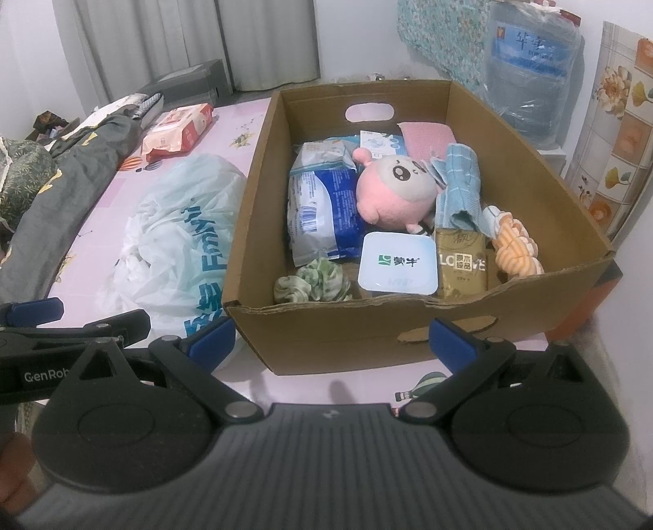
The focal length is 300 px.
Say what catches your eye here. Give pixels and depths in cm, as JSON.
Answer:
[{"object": "cardboard box", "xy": [327, 338], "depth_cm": 20.7}]

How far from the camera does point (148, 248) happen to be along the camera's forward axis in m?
0.255

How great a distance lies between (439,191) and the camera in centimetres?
33.7

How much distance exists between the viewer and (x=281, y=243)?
0.309 meters

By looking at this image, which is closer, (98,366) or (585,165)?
(98,366)

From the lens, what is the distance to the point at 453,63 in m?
1.168

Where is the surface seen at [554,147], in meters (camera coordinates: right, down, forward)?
(0.636, -0.318, 0.660)

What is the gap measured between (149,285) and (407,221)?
254 mm

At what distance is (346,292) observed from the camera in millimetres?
267

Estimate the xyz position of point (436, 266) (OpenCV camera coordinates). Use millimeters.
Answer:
(86, 6, 243)

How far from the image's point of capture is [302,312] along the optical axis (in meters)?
0.179

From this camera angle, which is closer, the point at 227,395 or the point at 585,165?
the point at 227,395

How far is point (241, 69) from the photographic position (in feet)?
6.610

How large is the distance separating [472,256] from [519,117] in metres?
0.611

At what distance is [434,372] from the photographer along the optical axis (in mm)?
255

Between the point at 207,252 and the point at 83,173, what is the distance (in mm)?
496

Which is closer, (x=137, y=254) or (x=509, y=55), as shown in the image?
(x=137, y=254)

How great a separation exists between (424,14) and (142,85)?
2.268 metres
